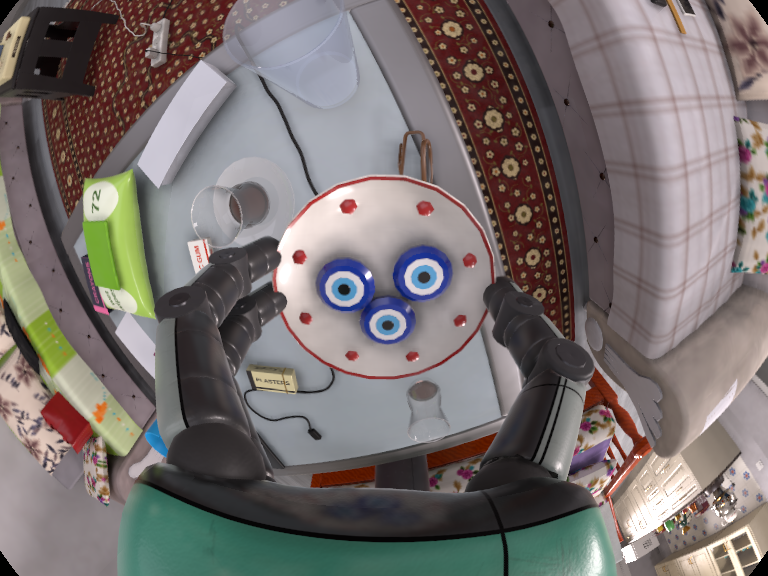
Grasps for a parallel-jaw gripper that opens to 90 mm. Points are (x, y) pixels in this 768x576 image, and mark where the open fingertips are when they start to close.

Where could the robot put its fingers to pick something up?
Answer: [[272, 355], [276, 395]]

